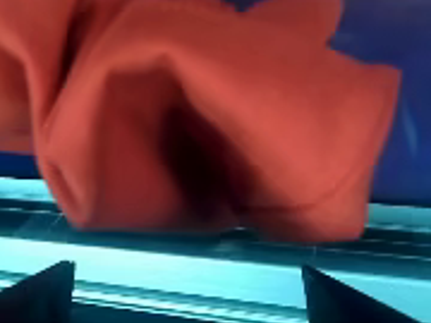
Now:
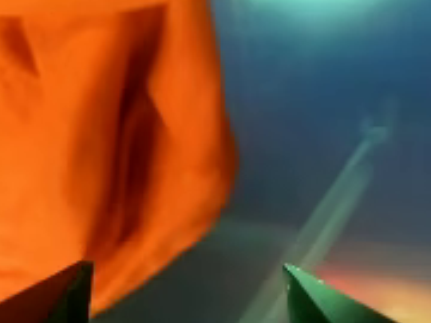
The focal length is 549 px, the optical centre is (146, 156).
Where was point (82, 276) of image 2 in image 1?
on the gripper
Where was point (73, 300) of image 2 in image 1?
on the gripper
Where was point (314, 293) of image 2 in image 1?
on the gripper
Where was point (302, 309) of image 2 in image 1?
on the gripper
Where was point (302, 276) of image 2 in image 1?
on the gripper
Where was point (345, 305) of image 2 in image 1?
on the gripper
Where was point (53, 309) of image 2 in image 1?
on the gripper
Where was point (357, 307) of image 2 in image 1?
on the gripper
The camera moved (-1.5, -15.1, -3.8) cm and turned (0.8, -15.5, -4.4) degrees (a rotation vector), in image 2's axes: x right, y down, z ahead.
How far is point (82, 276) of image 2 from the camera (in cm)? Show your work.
Same point in image 1: it moves with the camera, so can't triangulate
Depth ≈ 15.3 cm
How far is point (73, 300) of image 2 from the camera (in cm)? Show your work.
Same point in image 1: it moves with the camera, so can't triangulate
Depth ≈ 14.5 cm
